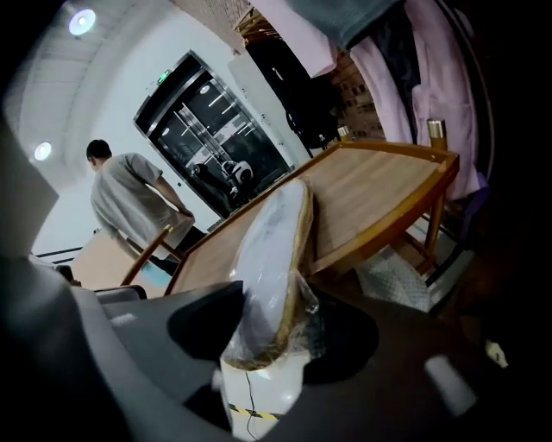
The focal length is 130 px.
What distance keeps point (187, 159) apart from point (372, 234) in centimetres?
327.4

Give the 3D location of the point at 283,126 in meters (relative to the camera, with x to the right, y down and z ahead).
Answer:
(0.114, -1.114, 1.374)

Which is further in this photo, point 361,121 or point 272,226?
point 361,121

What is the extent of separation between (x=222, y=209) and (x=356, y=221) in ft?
10.554

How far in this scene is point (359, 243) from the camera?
0.090 metres

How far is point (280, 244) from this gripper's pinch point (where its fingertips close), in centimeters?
3.5

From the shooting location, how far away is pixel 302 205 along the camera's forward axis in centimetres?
14.1

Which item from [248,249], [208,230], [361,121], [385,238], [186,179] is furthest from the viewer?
[208,230]

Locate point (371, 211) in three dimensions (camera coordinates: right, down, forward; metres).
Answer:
(0.100, -0.008, 0.116)

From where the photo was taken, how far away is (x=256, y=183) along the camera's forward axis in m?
1.782

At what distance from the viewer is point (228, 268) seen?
0.688 ft

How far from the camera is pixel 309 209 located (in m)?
0.141

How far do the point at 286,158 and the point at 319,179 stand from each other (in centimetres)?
251.4

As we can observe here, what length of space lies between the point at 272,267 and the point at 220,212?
3.181 metres

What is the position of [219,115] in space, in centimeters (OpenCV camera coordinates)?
(-105.0, -201.5, 202.7)

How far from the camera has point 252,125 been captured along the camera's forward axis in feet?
7.182

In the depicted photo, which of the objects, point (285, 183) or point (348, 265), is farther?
point (285, 183)

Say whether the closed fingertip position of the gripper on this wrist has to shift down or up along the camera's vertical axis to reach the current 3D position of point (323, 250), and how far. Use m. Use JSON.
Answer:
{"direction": "up", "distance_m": 0.023}

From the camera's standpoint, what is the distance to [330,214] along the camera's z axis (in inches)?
6.01

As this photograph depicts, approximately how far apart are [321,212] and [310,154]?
1.093m

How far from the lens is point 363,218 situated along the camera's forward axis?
116 mm

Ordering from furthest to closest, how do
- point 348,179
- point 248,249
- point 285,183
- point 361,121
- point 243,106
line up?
point 243,106 → point 361,121 → point 285,183 → point 348,179 → point 248,249

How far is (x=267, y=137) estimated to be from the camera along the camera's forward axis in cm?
229.8

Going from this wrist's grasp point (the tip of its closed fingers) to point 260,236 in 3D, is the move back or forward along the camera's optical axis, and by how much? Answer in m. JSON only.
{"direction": "forward", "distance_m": 0.037}

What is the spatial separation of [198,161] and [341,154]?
9.835ft

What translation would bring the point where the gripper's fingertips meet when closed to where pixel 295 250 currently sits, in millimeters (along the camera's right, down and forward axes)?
(25, -26, 2)

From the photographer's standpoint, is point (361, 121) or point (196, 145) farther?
point (196, 145)
